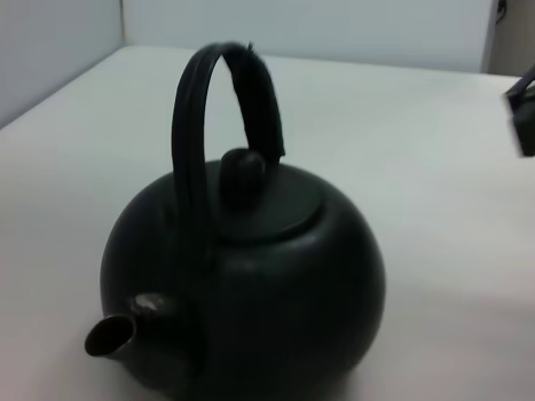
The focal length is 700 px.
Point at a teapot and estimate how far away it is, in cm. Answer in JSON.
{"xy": [260, 287], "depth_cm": 28.4}
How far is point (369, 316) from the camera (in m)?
0.31
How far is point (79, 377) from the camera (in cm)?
34.4
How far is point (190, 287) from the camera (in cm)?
28.3
